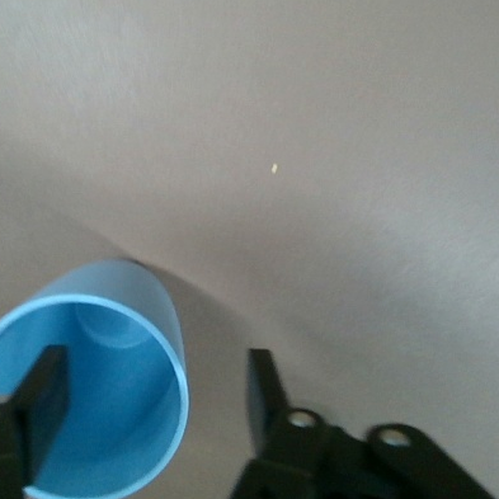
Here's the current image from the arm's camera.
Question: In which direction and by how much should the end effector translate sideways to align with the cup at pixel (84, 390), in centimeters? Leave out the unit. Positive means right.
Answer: -4.2

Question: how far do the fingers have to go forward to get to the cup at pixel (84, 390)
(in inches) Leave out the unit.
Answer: 3.1

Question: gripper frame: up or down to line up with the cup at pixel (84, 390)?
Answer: down

